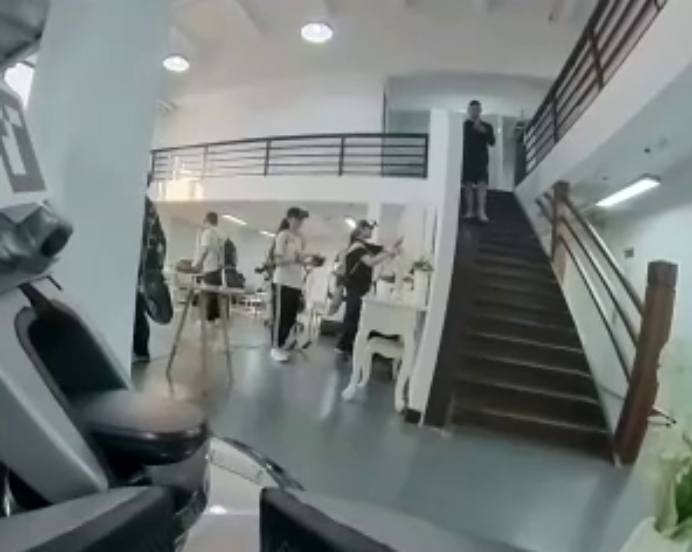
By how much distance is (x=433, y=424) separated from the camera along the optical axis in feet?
7.677

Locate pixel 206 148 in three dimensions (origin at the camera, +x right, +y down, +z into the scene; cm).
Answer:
(-268.5, -268.5, 670.2)

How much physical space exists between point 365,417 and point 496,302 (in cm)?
184.9

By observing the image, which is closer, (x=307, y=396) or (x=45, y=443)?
(x=45, y=443)

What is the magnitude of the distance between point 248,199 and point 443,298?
522.4 centimetres

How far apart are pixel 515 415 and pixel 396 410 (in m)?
0.846

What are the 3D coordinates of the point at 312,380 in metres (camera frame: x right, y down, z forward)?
(-0.259, 0.878, 2.948)

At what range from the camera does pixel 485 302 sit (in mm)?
3482

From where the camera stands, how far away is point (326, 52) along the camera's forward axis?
21.629 ft

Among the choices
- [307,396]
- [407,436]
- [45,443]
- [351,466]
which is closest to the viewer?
[45,443]

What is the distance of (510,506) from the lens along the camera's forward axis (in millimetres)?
1543

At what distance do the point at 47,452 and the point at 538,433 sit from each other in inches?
113.96

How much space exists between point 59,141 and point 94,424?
76.4 cm

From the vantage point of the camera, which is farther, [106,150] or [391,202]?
[391,202]

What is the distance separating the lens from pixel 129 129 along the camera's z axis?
72.5 centimetres

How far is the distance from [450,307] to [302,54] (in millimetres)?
6375

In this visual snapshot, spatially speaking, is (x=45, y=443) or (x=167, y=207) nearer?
(x=45, y=443)

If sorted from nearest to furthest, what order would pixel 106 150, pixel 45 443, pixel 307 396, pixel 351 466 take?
pixel 45 443 < pixel 106 150 < pixel 351 466 < pixel 307 396

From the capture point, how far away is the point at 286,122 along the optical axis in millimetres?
6743

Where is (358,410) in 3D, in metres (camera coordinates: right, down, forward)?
(0.123, 0.932, 2.448)

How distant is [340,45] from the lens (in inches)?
257.85

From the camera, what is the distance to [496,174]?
6393mm

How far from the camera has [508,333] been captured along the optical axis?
313.9cm
